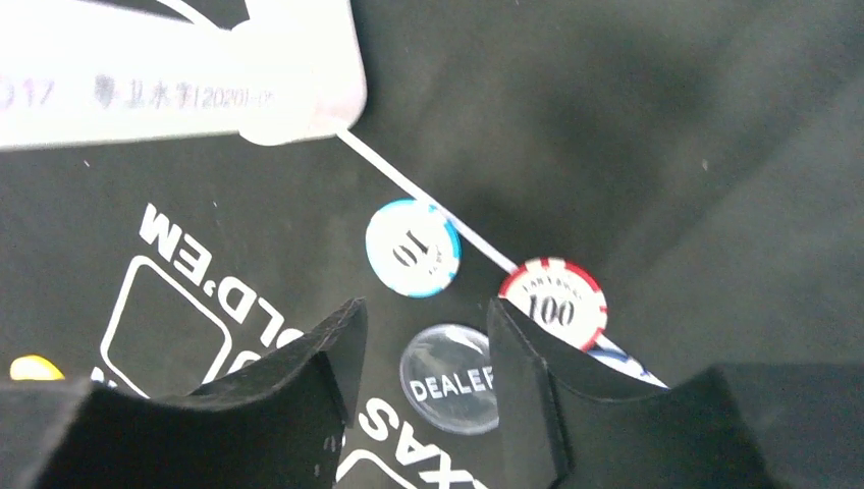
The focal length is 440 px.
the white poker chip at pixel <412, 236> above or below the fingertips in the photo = above
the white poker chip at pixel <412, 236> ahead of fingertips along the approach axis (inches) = 1.5
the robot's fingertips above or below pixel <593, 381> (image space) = above
